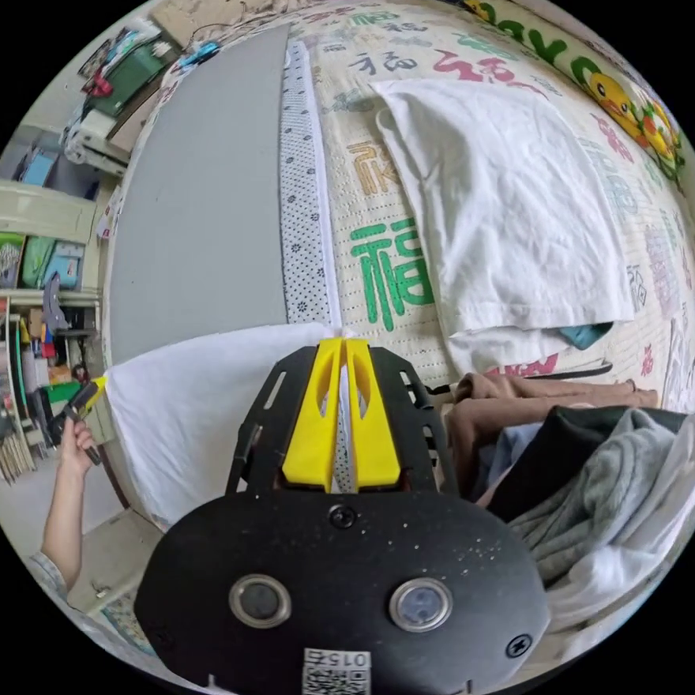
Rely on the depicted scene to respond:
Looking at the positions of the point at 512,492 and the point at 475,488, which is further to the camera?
the point at 475,488

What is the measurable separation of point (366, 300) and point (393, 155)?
0.156 meters

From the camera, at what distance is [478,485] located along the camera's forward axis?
14.3 cm

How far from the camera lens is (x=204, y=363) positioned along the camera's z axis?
0.223m

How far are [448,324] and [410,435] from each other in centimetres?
12.2

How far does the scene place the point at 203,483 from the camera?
242 millimetres

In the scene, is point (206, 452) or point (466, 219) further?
point (206, 452)

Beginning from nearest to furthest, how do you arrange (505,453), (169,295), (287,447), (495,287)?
(287,447)
(505,453)
(495,287)
(169,295)

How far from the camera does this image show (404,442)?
6.6 cm

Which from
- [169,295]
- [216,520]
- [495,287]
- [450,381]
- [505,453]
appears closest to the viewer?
[216,520]

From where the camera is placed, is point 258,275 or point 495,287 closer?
point 495,287

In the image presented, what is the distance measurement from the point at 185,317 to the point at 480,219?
0.327 metres

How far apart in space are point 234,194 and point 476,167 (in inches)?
10.13

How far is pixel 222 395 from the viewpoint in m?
0.221

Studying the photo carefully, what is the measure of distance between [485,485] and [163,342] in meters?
0.390

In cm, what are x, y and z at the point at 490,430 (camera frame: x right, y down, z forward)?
(10.1, 5.8, 13.1)

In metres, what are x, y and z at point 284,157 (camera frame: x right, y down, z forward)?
(-0.073, -0.219, 0.194)

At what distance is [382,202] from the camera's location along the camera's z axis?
0.604ft

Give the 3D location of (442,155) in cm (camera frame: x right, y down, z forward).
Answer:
(9.0, -17.9, 14.9)

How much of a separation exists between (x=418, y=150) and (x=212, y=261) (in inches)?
9.82

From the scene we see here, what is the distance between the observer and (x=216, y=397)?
8.77 inches

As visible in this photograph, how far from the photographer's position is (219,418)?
0.225 metres

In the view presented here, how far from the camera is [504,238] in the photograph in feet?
0.487
